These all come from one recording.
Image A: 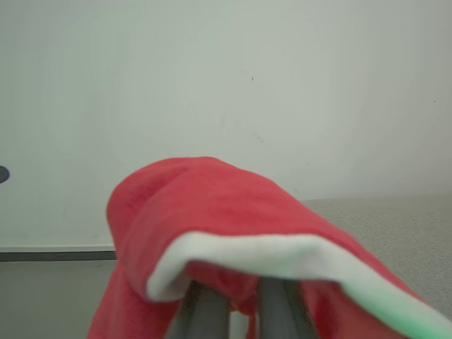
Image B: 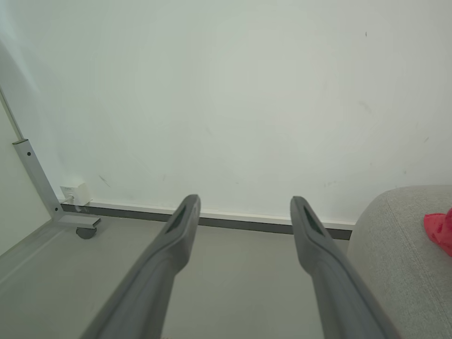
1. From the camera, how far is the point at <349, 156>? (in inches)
About 24.1 inches
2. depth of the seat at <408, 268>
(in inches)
About 10.3 inches
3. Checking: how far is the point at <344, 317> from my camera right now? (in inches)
About 2.2 inches
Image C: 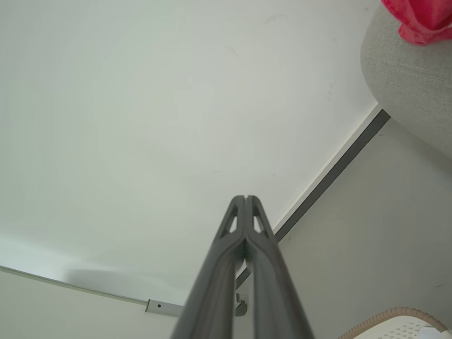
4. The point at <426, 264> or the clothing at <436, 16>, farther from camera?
The point at <426, 264>
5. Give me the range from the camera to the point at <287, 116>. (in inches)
About 25.2 inches
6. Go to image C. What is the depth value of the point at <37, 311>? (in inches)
About 29.4 inches
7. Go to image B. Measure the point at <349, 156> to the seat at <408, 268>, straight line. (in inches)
About 15.8 inches
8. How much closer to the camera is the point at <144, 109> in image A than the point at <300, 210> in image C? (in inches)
5.7 inches
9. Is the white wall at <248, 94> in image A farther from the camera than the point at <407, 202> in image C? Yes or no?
Yes
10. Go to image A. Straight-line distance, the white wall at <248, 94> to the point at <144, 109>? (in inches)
About 11.2 inches
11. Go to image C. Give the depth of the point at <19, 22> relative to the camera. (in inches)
About 21.2 inches
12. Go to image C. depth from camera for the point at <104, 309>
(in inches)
About 32.8 inches
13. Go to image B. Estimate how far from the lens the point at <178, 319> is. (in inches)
About 22.2 inches
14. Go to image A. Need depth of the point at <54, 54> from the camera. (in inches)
About 24.6 inches
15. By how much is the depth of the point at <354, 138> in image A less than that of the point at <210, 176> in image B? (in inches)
4.2 inches
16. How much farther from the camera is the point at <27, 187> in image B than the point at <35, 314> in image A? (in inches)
6.9 inches
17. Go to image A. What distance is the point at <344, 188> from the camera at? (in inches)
About 28.7 inches
